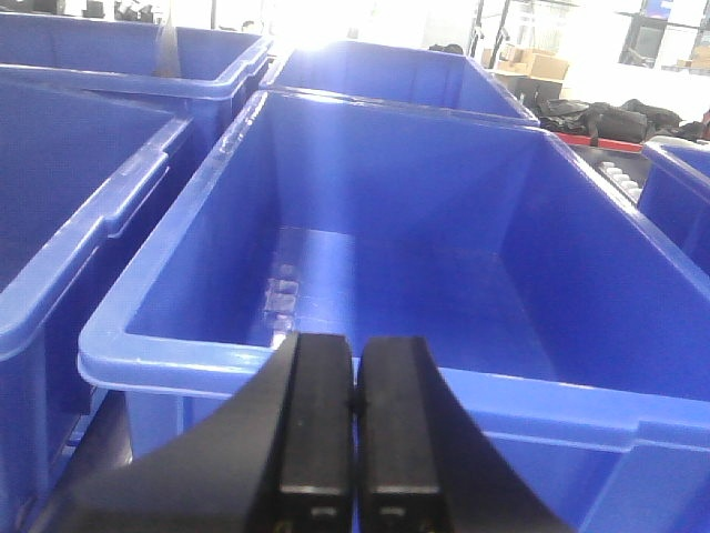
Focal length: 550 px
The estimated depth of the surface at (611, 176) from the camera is 108.5 centimetres.
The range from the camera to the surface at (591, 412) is 24.5 centimetres.
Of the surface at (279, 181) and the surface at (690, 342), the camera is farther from the surface at (279, 181).
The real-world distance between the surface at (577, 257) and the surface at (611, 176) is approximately 67.2 centimetres.
